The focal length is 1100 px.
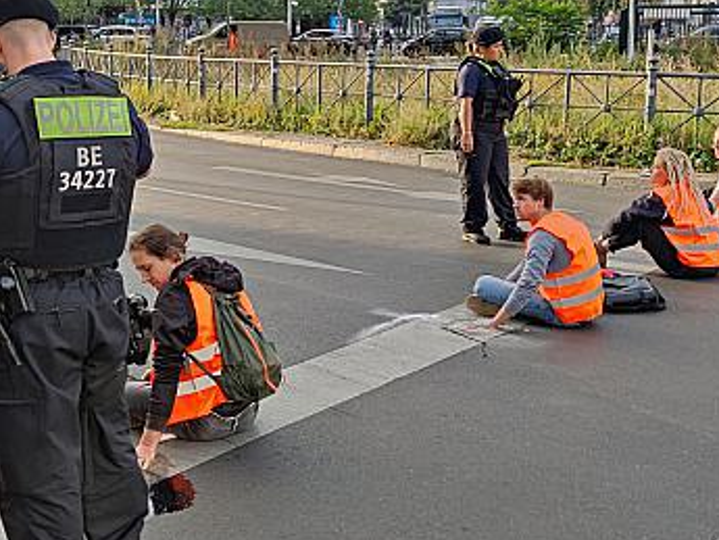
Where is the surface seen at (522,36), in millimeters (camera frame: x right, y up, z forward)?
(4340, 6269, 29521)

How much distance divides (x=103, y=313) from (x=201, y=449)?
186 cm

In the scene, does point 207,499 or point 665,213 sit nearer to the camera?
point 207,499

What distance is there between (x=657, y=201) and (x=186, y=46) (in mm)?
24814

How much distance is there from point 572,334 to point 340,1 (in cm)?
6160

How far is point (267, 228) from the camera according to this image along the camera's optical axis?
10263mm

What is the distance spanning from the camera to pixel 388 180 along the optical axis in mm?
13752

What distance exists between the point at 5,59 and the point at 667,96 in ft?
43.1

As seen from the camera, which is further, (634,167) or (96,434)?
(634,167)

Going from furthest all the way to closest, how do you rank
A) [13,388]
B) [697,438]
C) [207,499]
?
1. [697,438]
2. [207,499]
3. [13,388]

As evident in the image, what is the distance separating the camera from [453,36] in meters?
48.4

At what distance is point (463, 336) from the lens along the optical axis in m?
6.83

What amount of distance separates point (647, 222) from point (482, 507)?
4.38 m

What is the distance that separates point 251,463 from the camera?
485cm

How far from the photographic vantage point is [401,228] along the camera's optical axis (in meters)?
10.4

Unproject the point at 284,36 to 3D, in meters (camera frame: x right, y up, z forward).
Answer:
(-2.84, 8.84, 41.05)

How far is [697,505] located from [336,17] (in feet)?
195

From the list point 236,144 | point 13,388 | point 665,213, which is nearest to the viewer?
point 13,388

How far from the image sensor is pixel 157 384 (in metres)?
4.59

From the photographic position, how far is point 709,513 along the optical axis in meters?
4.51

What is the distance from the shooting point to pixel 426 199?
40.2 feet

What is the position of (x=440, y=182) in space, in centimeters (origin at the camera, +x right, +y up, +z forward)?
(99, 108, 1359)

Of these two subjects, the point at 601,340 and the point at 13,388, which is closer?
the point at 13,388
